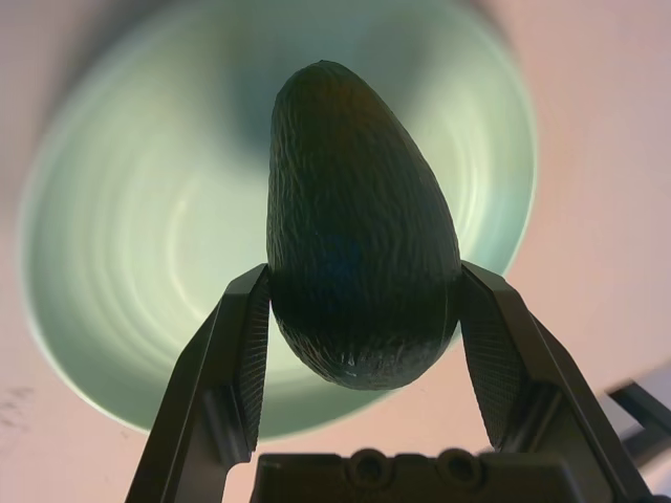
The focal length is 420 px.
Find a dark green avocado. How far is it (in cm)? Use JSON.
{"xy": [364, 261], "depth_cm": 9.7}
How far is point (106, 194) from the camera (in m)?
0.135
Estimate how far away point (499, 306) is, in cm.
9.6
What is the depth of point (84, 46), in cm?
11.8
